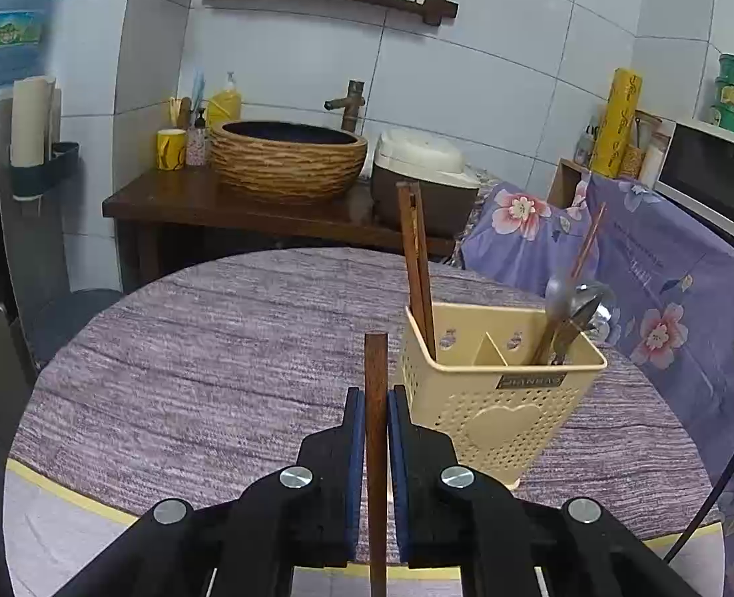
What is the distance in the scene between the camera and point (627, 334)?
2.780 feet

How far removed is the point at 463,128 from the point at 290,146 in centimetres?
67.0

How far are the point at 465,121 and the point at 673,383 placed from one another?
3.157 feet

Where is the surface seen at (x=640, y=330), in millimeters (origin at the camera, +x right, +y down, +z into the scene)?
(641, 76, 803)

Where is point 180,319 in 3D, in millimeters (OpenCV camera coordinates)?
(-225, 26, 457)

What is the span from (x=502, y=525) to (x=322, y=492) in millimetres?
36

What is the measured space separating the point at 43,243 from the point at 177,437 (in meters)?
0.767

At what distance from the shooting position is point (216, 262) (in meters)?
0.589

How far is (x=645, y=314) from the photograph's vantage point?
803 millimetres

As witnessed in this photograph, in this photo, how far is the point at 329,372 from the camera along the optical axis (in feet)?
1.422

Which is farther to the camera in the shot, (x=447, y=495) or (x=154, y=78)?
(x=154, y=78)

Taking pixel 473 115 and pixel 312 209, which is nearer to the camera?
pixel 312 209

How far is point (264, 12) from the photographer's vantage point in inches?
37.61

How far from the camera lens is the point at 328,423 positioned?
0.372 metres

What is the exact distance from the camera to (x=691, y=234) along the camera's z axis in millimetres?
710

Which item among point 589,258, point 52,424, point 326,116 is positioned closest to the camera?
point 52,424

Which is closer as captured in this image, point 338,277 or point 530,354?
point 530,354

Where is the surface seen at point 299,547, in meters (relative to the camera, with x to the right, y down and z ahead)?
(-0.013, 0.046, 0.066)

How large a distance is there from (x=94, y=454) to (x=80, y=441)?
0.85 inches

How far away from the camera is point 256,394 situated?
1.260 feet

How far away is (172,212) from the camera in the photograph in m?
0.782

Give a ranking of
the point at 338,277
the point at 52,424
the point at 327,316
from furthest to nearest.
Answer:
1. the point at 338,277
2. the point at 327,316
3. the point at 52,424

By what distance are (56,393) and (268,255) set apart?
39.7 centimetres
